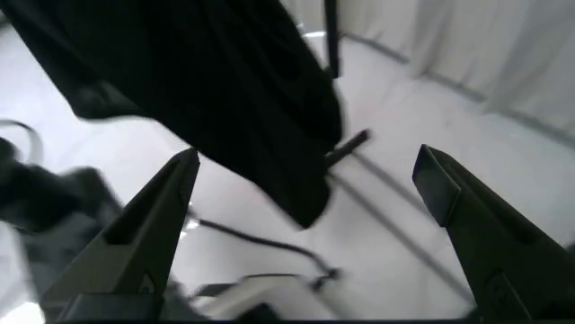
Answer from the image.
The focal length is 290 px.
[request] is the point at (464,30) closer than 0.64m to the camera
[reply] no
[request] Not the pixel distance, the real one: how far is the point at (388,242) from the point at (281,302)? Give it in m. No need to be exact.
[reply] I'd say 0.48m.
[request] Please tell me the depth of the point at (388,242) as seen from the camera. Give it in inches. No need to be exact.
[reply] Roughly 41in.
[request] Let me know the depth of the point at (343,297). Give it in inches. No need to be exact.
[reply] Around 38in.
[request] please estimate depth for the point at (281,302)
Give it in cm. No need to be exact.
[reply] It's roughly 76cm from the lens.
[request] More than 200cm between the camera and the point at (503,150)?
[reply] no
